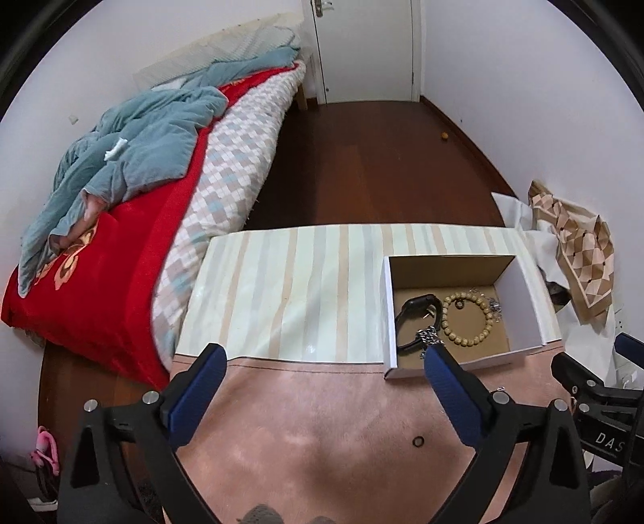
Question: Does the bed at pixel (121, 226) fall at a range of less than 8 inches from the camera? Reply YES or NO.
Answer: NO

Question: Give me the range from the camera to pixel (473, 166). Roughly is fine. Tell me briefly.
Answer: From the viewpoint of this photo, pixel (473, 166) is 45 inches away.

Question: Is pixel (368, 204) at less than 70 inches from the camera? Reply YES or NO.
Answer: YES

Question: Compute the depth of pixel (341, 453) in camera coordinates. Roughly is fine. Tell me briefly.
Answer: Pixel (341, 453) appears at a camera distance of 8 inches.

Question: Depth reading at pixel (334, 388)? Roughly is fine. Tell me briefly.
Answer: Pixel (334, 388) is at a depth of 10 inches.

